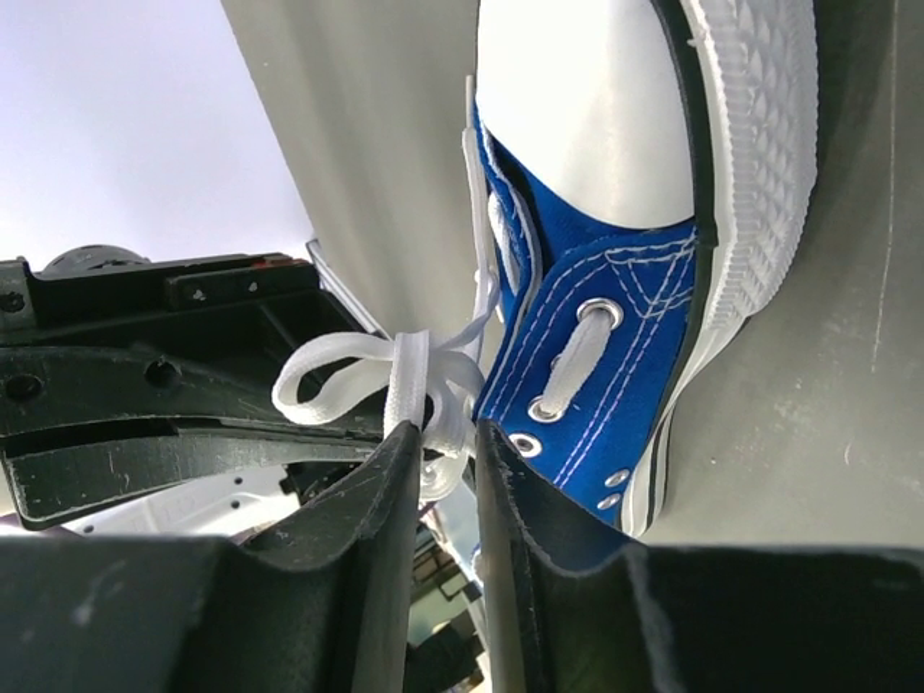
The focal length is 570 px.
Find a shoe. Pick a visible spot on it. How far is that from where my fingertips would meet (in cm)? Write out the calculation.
Where the fingertips would meet: at (447, 428), depth: about 14.9 cm
Shoe: at (607, 332), depth: about 12.2 cm
Forward = object depth - fingertip depth = 12.2 - 14.9 = -2.7 cm
Right of the fingertips: about 3.5 cm
Down from the fingertips: about -2.4 cm
Straight-line distance = sqrt(forward^2 + right^2 + down^2) = sqrt((-2.7)^2 + 3.5^2 + (-2.4)^2) = 5.0 cm
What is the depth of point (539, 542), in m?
0.072
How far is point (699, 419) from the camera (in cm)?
18.9
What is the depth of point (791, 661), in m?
0.030
